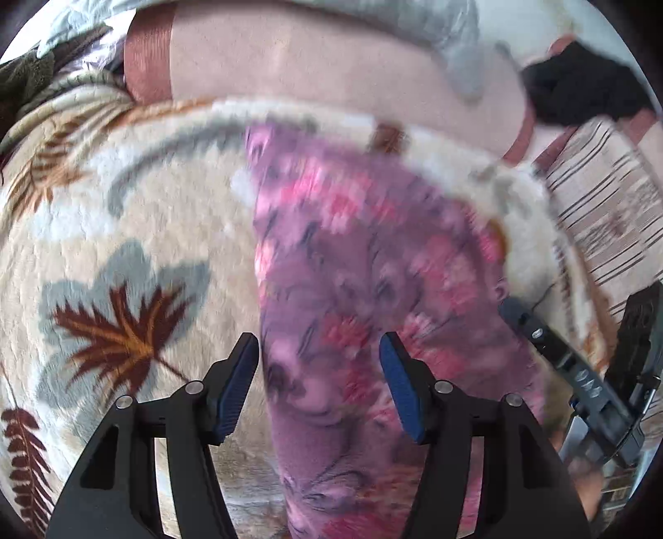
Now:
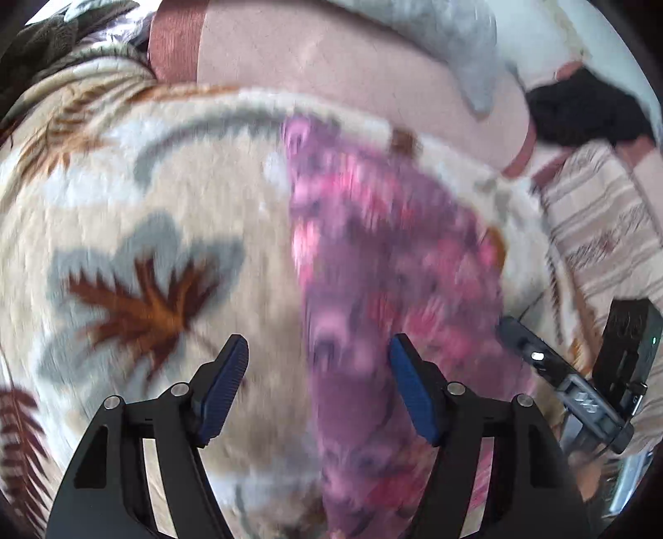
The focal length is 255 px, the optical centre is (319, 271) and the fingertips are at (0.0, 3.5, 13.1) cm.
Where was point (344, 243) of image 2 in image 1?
[300, 254]
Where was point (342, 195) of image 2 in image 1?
[300, 202]
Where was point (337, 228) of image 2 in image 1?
[291, 239]
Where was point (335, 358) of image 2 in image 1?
[288, 388]
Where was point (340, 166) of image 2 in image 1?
[300, 171]
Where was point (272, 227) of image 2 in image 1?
[238, 244]
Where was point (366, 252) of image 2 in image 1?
[329, 262]
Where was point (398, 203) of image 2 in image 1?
[372, 204]
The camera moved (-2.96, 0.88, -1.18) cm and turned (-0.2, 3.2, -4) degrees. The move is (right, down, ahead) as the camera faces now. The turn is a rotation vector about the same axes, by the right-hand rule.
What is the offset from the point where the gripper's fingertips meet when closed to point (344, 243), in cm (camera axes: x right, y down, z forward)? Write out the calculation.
In image 1: (300, 254)
Lens distortion: small
Without the rotation = (300, 254) rotated by (0.2, -3.2, 4) degrees = (287, 251)
Shift in x = 287 - 344 = -57 px
Pixels from centre = 287 - 319 = -32 px
Depth = (focal length * move right - pixels from centre * move ahead) / shift = (255 * (-2.96) - (-32) * (-1.18)) / (-57) = (-754.8 - 37.76) / (-57) = -792.56 / (-57) = 13.9 cm
Right of the camera = (x - centre x) * depth / focal length = (344 - 319) * 13.9 / 255 = 1.4 cm
Down from the camera = (y - centre y) * depth / focal length = (243 - 271) * 13.9 / 255 = -1.5 cm
Offset = (right, down, depth) - fingertips = (1.4, -1.5, 13.9) - (0.0, 3.5, 13.1) = (1.4, -5.0, 0.8) cm
Would the fingertips close on that exact spot? no
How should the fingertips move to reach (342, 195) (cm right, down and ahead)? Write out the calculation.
In image 1: (300, 202)
Lens distortion: small
Without the rotation = (300, 202) rotated by (0.2, -3.2, 4) degrees = (291, 199)
Shift in x = 291 - 342 = -51 px
Pixels from centre = 291 - 319 = -28 px
Depth = (focal length * move right - pixels from centre * move ahead) / shift = (255 * (-2.96) - (-28) * (-1.18)) / (-51) = (-754.8 - 33.04) / (-51) = -787.84 / (-51) = 15.4 cm
Right of the camera = (x - centre x) * depth / focal length = (342 - 319) * 15.4 / 255 = 1.4 cm
Down from the camera = (y - centre y) * depth / focal length = (195 - 271) * 15.4 / 255 = -4.6 cm
Offset = (right, down, depth) - fingertips = (1.4, -4.6, 15.4) - (0.0, 3.5, 13.1) = (1.4, -8.1, 2.3) cm
Would the fingertips close on that exact spot? no
